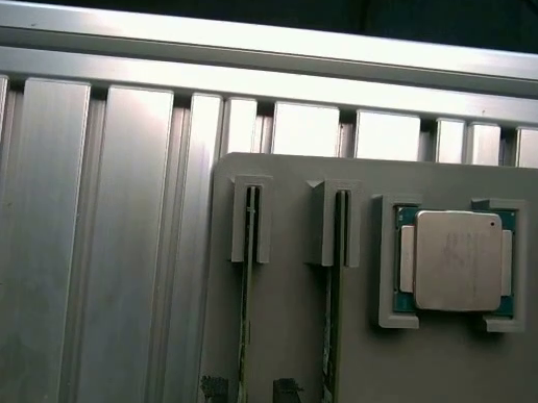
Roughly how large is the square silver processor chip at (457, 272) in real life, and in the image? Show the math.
True span ≈ 4.2 cm
Endpoints: (457, 311), (459, 212)
Span in pixels = √((459 - 457)² + (311 - 212)²) = 99 px
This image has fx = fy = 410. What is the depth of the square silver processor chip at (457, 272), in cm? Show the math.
Depth = focal length × true span / span in pixels = 410 × 4.2 / 99 = 17.4 cm
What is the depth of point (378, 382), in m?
0.184
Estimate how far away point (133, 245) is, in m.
0.192
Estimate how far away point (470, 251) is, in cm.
17.4
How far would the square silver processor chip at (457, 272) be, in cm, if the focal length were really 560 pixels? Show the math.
Depth = focal length × true span / span in pixels = 560 × 4.2 / 99 = 23.8 cm
